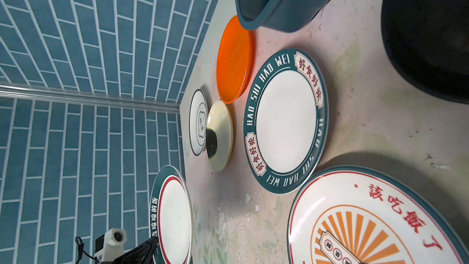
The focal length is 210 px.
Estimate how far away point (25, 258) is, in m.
0.577
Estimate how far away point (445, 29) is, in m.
0.139
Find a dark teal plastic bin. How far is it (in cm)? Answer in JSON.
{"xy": [281, 8], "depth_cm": 20.6}
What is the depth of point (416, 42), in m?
0.149
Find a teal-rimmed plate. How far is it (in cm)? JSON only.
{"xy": [170, 205], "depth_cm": 35.8}
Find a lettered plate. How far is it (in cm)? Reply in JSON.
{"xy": [358, 218], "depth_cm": 20.0}
